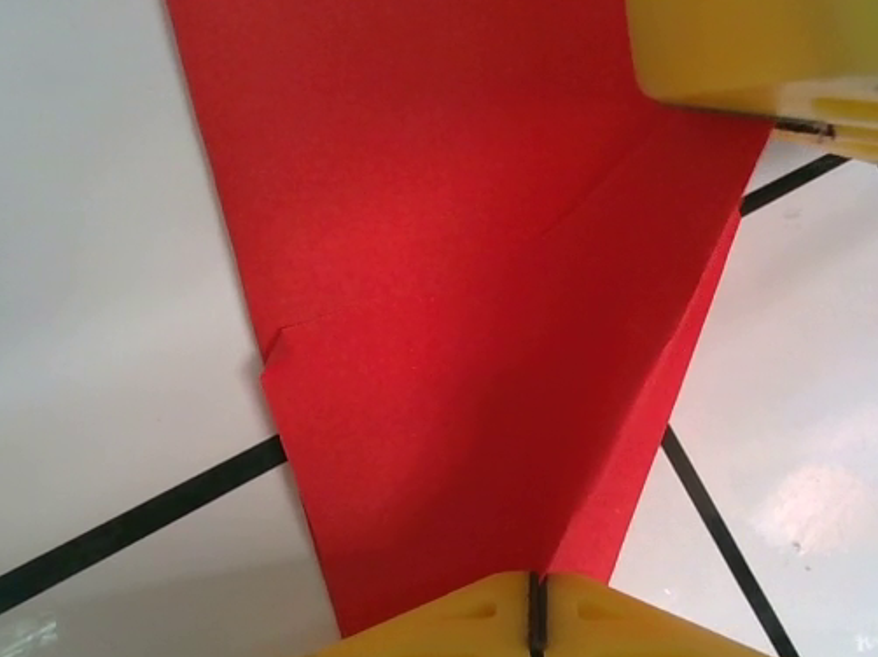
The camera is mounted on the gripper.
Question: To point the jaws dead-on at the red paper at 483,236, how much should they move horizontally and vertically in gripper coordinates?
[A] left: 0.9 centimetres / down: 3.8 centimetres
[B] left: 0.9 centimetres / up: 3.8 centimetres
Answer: B

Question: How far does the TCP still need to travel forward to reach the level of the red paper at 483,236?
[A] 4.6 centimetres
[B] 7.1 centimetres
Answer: A

